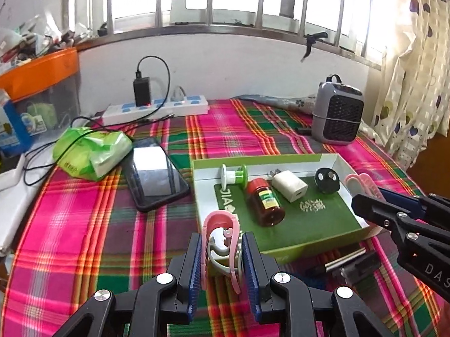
Q: Suppose the photo fades out column by column, beginning on the left. Is the dark phone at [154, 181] gone before the middle of the picture?
A: Yes.
Q: If the brown bottle at [268, 213] is tapped gently on its right side as the camera sees it, so it shifts a bit, are the dark phone and the brown bottle at [268, 213] further apart or closer together afterwards?
A: Closer together.
